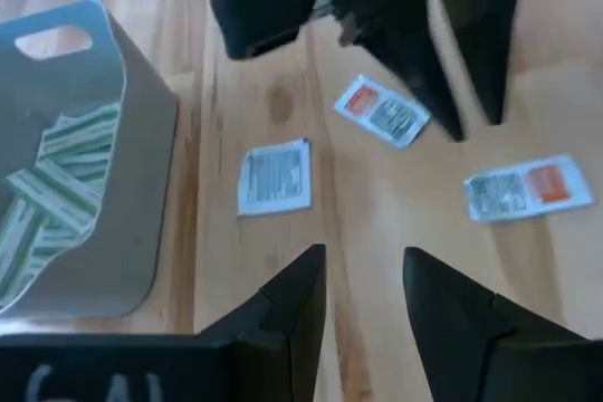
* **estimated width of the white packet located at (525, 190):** 3.1 centimeters.
